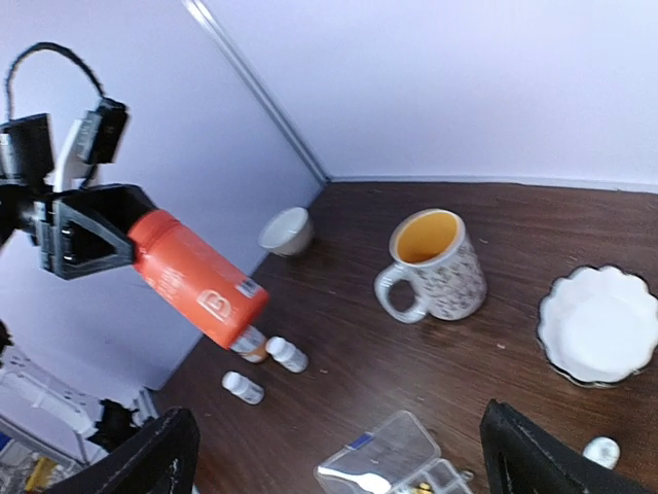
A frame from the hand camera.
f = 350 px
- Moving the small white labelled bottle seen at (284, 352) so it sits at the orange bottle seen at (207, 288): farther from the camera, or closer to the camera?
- closer
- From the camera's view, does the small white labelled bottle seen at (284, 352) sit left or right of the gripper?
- left
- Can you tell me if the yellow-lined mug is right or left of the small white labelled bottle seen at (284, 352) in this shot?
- right
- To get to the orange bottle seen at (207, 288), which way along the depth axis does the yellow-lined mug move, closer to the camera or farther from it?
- closer
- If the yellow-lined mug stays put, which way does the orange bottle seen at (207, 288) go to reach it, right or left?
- right
